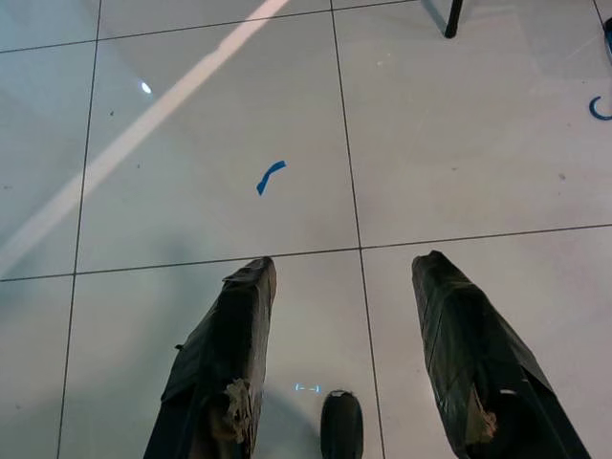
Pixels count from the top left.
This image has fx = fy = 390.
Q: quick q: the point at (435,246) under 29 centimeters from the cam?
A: No
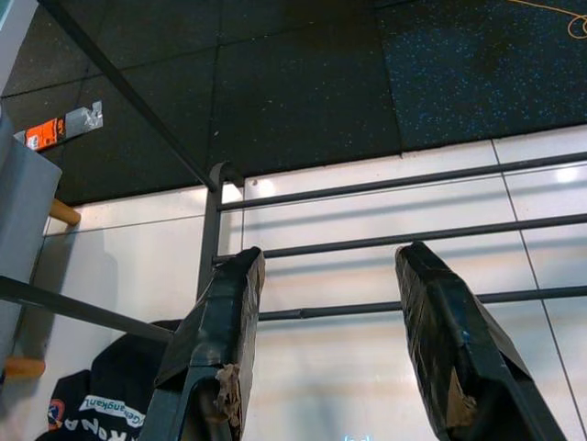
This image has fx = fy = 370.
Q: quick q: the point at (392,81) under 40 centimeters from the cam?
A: No
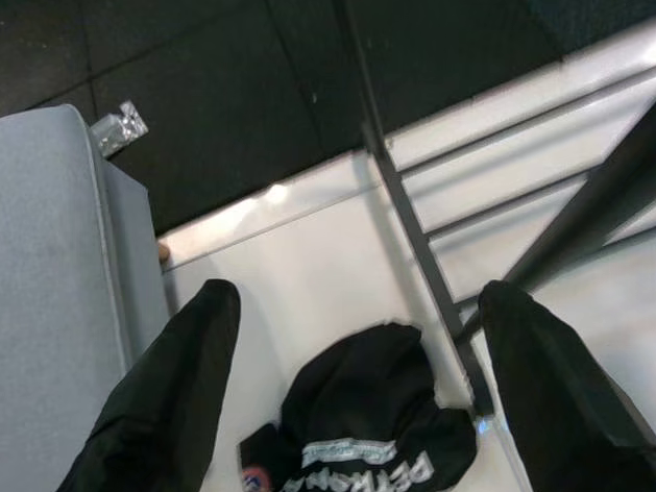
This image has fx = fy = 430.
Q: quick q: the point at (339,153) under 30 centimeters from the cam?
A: No
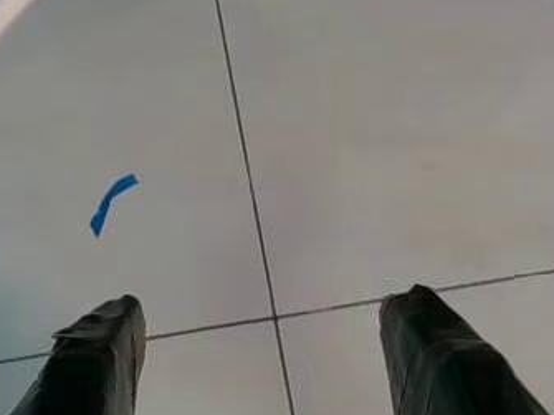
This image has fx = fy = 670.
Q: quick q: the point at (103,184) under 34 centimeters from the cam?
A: No
